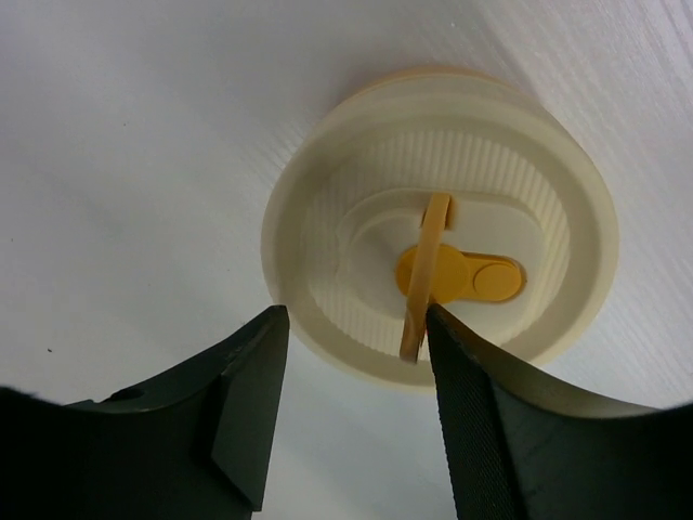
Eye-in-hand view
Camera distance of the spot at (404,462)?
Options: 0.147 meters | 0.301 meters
0.301 meters
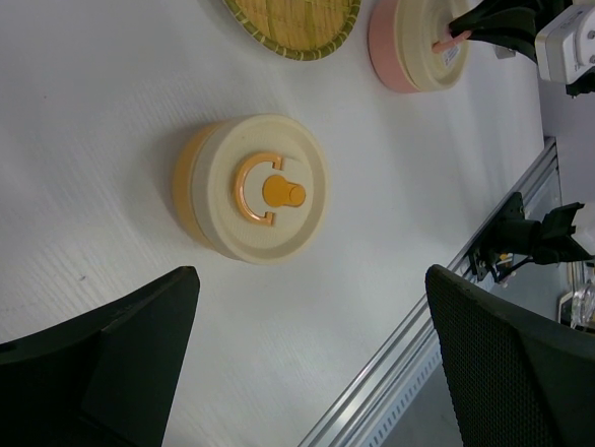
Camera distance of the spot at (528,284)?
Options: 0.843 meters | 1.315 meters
0.843 meters
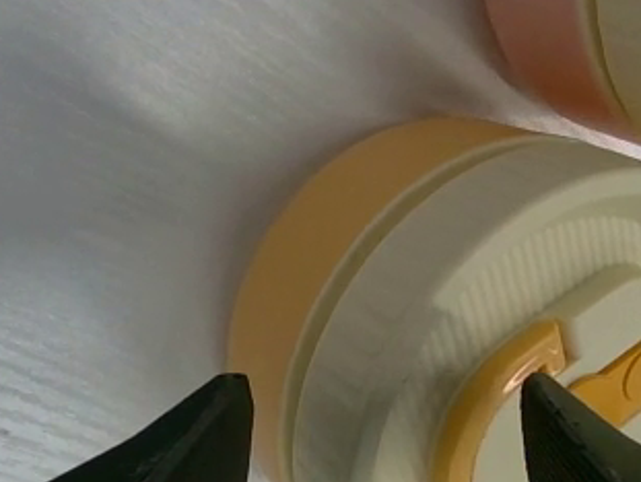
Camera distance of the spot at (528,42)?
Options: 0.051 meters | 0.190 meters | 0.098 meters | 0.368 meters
0.190 meters
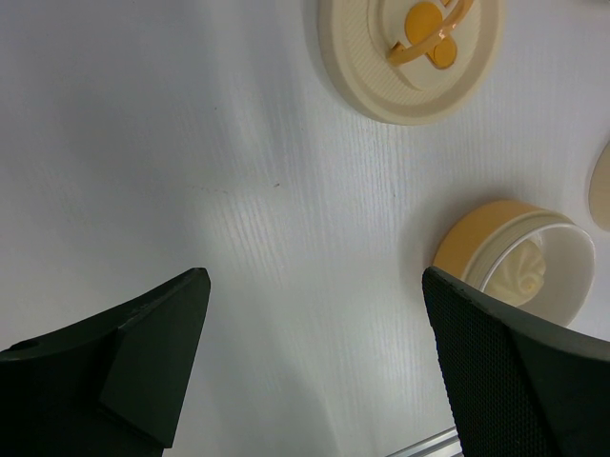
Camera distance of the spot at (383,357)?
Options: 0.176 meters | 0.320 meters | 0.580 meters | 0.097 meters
0.320 meters
